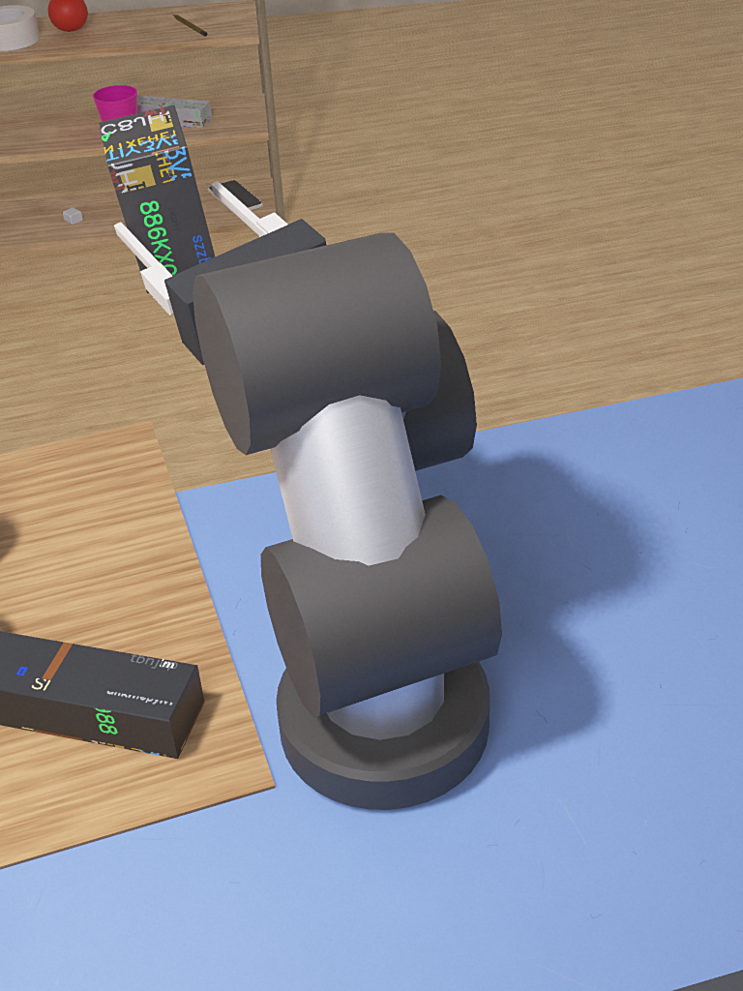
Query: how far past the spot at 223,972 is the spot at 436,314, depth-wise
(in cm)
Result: 12.9 centimeters
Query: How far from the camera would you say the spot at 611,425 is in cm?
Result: 102.2 centimeters
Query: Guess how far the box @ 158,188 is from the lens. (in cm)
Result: 96.3 centimeters
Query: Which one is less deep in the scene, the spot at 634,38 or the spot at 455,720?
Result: the spot at 455,720
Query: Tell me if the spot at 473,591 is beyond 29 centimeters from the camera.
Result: yes
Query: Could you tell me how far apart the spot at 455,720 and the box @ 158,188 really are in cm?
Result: 48.4 centimeters
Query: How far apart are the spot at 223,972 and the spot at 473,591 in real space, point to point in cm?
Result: 24.3 centimeters
